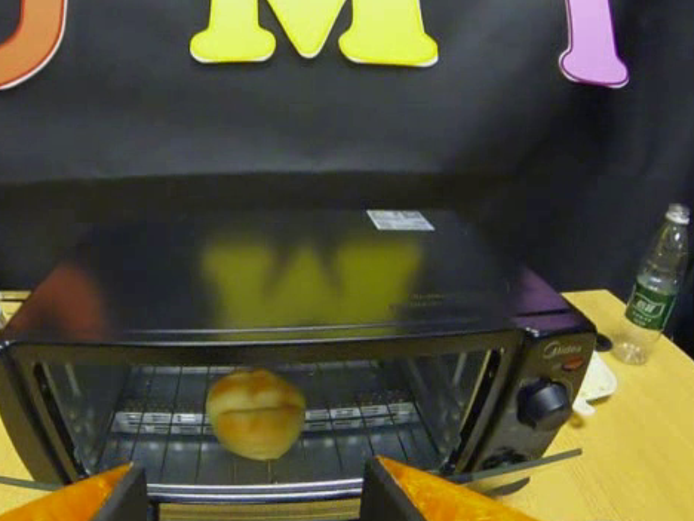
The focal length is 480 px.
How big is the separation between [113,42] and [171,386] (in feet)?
1.61

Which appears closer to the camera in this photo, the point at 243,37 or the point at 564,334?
the point at 564,334

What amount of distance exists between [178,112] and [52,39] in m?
0.22

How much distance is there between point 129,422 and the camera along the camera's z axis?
1.029 feet

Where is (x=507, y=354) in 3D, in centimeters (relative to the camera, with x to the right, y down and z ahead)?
(8.5, 5.4, 23.3)

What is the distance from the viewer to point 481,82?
2.059 ft

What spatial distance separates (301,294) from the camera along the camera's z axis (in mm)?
245

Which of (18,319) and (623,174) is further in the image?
(623,174)

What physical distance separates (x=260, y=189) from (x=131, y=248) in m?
0.33

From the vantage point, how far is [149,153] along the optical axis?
0.55 m

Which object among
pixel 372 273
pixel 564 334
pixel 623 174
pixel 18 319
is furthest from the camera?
pixel 623 174

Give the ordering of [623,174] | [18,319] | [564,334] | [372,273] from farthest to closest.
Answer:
[623,174], [372,273], [564,334], [18,319]

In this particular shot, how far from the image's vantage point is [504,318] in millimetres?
235

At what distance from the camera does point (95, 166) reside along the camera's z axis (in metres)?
0.54

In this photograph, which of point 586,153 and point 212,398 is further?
point 586,153

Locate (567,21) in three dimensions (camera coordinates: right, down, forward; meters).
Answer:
(0.371, -0.420, 0.605)

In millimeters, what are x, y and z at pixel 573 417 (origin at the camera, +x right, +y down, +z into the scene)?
(230, 170, 407)

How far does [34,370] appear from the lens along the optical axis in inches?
7.32

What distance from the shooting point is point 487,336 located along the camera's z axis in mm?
223

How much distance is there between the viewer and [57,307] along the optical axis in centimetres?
21.0

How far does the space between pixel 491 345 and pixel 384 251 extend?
4.36 inches

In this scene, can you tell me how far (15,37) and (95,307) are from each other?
21.53 inches

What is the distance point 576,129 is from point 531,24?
19.8 cm
